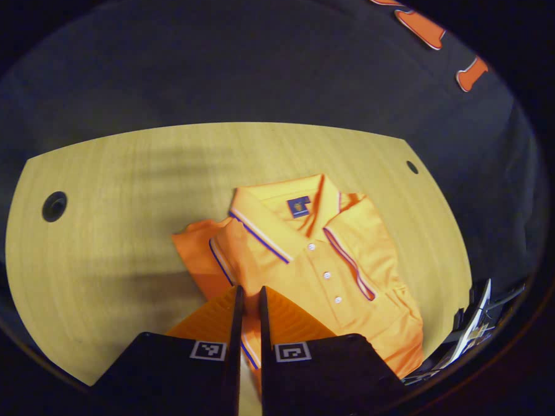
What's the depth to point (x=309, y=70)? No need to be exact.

Its depth is about 24 cm.

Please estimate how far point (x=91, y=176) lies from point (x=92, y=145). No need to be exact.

I'd say 9 cm.

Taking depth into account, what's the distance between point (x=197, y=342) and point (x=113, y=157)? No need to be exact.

34 cm

